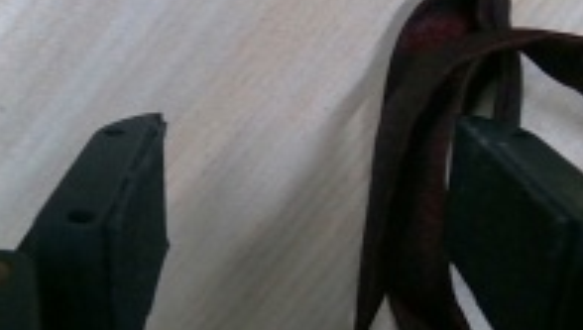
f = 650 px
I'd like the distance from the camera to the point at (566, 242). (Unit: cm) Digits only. 7.4
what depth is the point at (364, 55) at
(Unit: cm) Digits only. 12.9
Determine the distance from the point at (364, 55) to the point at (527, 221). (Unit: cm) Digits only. 5.8
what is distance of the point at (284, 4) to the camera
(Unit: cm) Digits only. 12.8
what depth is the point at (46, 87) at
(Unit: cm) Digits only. 12.1
